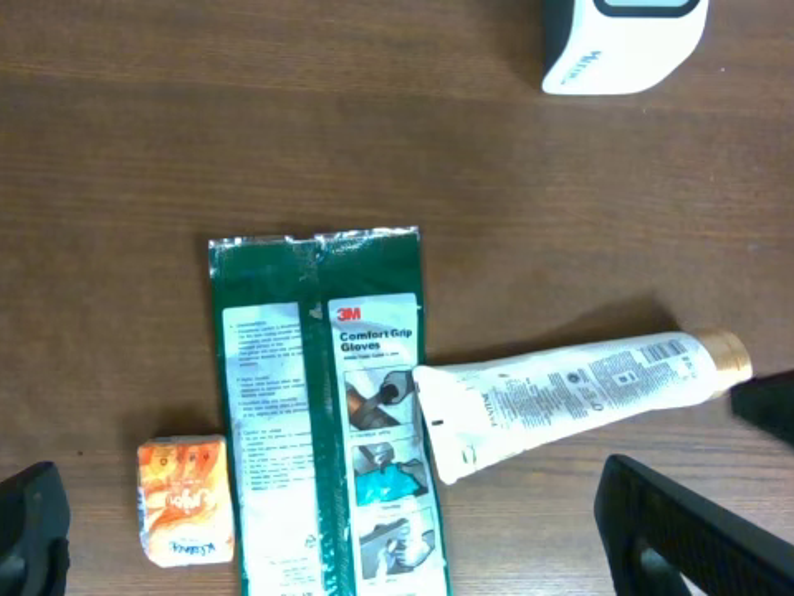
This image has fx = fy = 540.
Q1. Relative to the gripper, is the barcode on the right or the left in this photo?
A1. right

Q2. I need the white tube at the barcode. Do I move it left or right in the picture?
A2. right

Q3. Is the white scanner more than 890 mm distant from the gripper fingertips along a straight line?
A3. no

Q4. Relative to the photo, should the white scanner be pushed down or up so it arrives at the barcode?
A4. down

